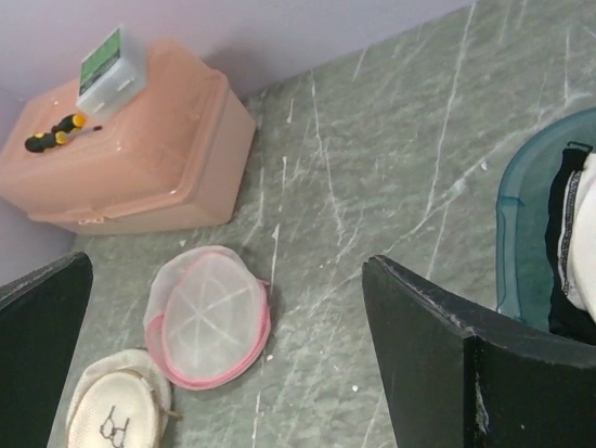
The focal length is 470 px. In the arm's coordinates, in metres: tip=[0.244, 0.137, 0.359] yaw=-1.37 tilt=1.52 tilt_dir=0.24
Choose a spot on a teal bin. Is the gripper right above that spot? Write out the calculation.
Teal bin: at (595, 128)
Where the gripper would land: (507, 435)
Offset right in the image ≈ 0.143 m
Offset up in the image ≈ 0.189 m
Image right, in the arm's axes = (cos(yaw), sin(yaw)) = (cos(-1.37), sin(-1.37)) = (0.199, -0.980)
Image up, in the arm's axes = (-sin(yaw), cos(yaw)) = (0.980, 0.199)
Move = offset right * image right + offset up * image up = 0.143 * (0.199, -0.980) + 0.189 * (0.980, 0.199) = (0.214, -0.103) m
Target = tip + move = (0.244, 0.137) + (0.214, -0.103) = (0.458, 0.034) m
Distance to move = sqrt(0.214^2 + (-0.103)^2) = 0.237 m
Lined up (within 0.02 m)? 0.237 >= 0.02, so no
